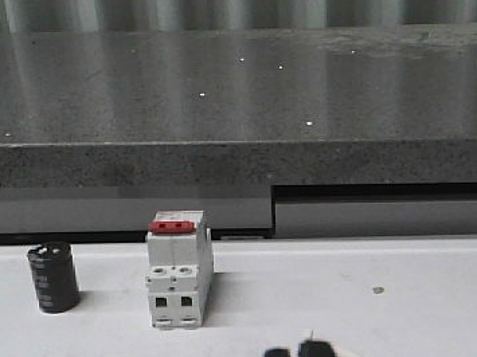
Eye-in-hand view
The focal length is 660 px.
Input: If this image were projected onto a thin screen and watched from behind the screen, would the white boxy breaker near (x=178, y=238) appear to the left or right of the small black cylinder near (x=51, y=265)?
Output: Left.
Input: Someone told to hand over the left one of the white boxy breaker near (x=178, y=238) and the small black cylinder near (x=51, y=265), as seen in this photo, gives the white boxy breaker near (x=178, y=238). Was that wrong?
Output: Yes.
